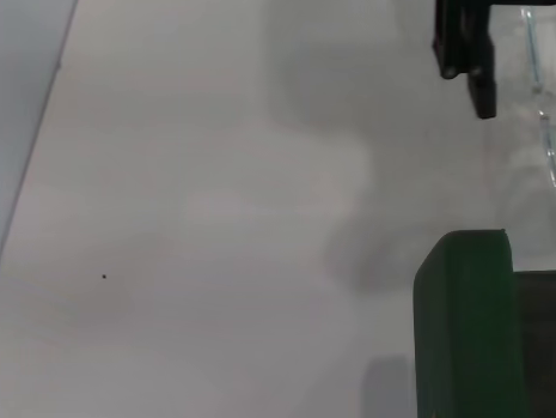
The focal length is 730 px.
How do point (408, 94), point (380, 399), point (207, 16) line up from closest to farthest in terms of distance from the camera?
point (380, 399)
point (408, 94)
point (207, 16)

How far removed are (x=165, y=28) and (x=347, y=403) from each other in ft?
0.797

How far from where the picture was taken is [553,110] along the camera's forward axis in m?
0.342

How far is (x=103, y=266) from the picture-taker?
39.7cm

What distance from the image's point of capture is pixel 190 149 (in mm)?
403

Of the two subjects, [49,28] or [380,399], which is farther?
[49,28]

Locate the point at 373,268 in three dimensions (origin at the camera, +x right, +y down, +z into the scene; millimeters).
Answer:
(46, 29, 346)

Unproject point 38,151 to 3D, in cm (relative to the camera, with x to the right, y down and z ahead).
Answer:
(-14.0, -3.4, 43.5)

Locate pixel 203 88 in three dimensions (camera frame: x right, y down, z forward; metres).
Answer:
(-0.042, -0.069, 0.414)

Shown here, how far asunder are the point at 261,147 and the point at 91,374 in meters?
0.144

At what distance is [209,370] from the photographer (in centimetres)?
35.7

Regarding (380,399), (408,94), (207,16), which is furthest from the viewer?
(207,16)

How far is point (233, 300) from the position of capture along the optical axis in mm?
365

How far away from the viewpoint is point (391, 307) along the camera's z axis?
1.108ft

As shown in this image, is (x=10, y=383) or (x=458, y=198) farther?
(x=10, y=383)

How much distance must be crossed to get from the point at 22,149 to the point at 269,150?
14.9 centimetres

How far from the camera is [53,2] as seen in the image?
0.435 metres

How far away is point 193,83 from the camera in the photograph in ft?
1.369

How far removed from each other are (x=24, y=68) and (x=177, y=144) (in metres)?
0.098

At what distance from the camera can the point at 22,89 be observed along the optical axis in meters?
0.419

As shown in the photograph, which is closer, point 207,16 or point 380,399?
point 380,399

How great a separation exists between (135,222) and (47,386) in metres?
0.094

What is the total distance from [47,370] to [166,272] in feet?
0.260
